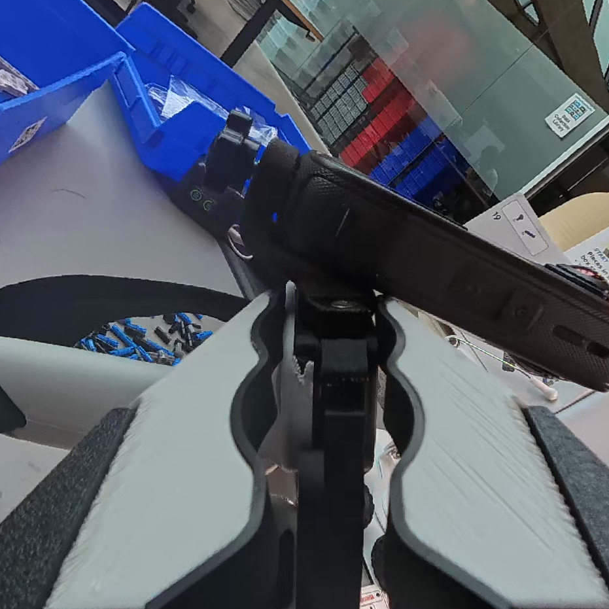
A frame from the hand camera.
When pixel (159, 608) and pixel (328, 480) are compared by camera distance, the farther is pixel (328, 480).
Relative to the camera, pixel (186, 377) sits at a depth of 102mm.
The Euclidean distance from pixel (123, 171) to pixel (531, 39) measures 4673mm.
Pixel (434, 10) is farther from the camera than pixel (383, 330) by 4810mm.
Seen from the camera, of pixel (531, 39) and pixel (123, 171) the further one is pixel (531, 39).
